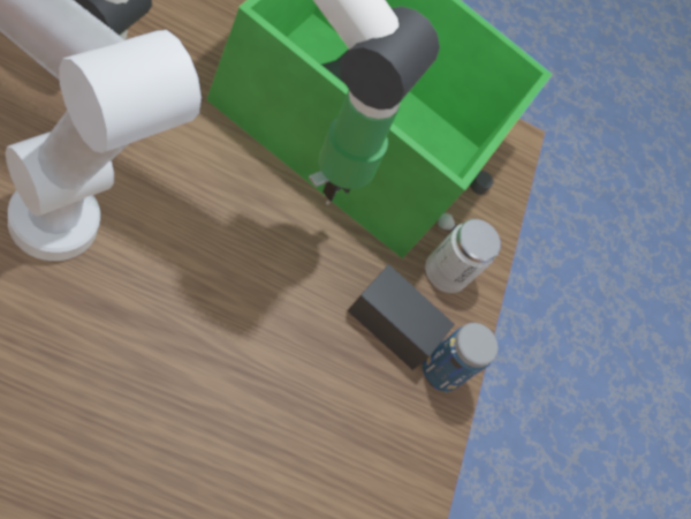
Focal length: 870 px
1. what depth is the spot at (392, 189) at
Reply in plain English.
The depth is 1.27 m.
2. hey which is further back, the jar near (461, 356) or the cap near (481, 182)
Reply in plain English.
The cap, I'd say.
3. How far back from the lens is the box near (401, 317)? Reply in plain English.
It's about 1.25 m away.
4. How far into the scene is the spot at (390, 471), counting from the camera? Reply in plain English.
The camera is 1.21 m from the spot at (390, 471).
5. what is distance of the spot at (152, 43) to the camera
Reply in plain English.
Maybe 0.79 m.
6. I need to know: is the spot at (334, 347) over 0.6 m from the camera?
yep
